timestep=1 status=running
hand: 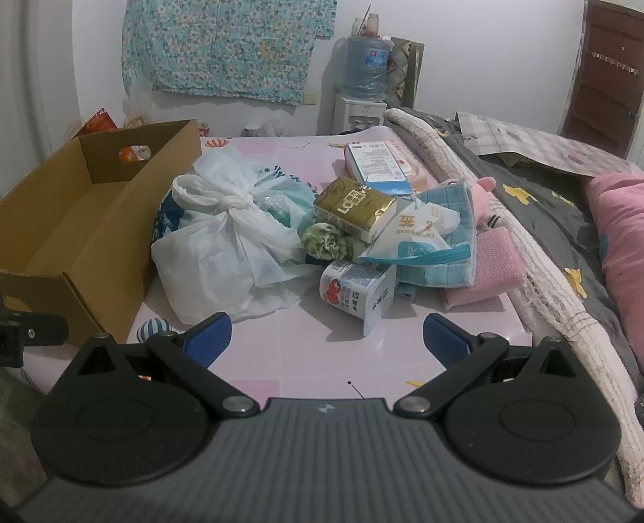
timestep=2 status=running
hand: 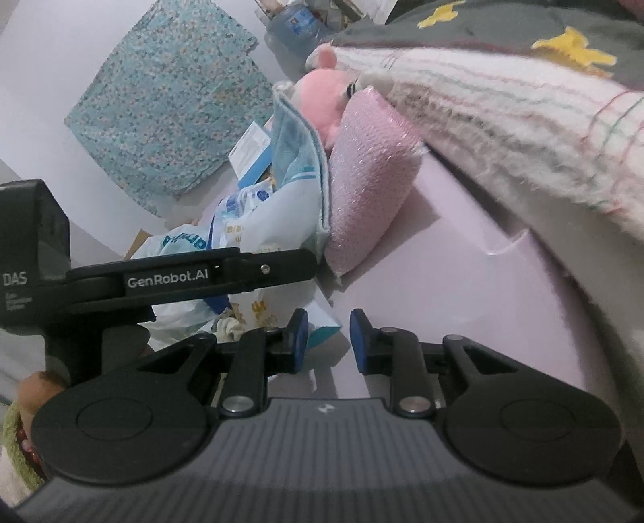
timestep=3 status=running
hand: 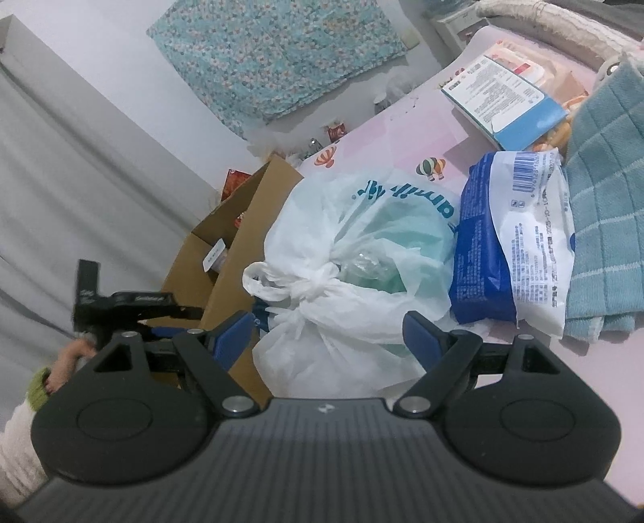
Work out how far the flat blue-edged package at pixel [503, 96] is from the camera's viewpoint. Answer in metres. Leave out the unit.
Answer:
0.228
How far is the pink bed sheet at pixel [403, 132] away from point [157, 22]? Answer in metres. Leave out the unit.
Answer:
1.978
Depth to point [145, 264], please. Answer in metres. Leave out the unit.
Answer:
1.481
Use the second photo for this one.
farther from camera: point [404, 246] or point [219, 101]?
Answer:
point [219, 101]
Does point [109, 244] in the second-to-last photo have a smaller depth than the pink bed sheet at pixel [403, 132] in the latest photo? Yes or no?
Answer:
No.
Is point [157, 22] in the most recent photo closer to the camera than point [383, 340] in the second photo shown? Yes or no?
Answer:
No.
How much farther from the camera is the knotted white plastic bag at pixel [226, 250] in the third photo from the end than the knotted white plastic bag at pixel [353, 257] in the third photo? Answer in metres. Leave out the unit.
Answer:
0.073
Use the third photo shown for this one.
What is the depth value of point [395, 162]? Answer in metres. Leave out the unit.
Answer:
0.433
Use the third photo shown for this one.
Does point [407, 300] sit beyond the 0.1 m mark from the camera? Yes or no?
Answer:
Yes.
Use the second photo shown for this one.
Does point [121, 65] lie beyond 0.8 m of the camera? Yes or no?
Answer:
Yes.
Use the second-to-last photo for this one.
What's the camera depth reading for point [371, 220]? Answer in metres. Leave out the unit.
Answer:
0.150
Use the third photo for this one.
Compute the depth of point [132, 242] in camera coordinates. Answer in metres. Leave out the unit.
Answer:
1.440
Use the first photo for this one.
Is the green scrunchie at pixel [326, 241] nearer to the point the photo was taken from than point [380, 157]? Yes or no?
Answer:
Yes.
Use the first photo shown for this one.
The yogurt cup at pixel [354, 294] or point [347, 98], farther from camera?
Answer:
point [347, 98]
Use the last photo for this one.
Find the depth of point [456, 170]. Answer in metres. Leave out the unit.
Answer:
0.329
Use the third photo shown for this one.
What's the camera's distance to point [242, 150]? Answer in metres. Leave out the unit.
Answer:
1.985
